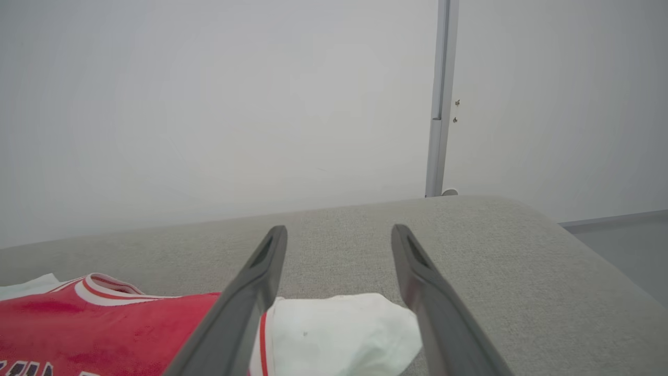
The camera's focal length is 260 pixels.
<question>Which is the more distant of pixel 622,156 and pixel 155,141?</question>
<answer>pixel 622,156</answer>
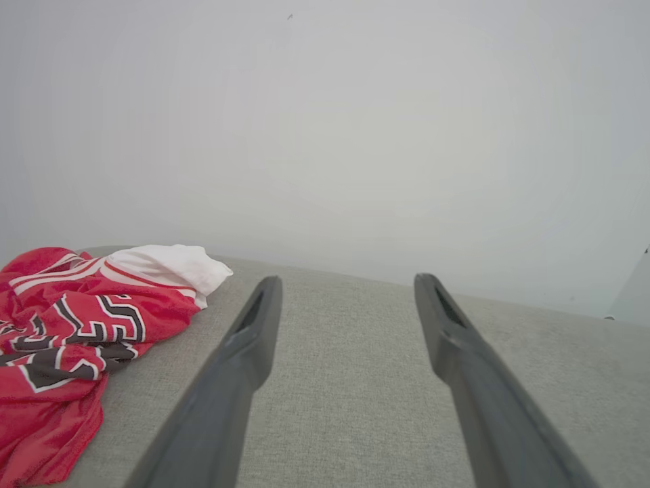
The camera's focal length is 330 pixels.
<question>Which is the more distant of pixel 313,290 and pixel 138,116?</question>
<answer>pixel 138,116</answer>
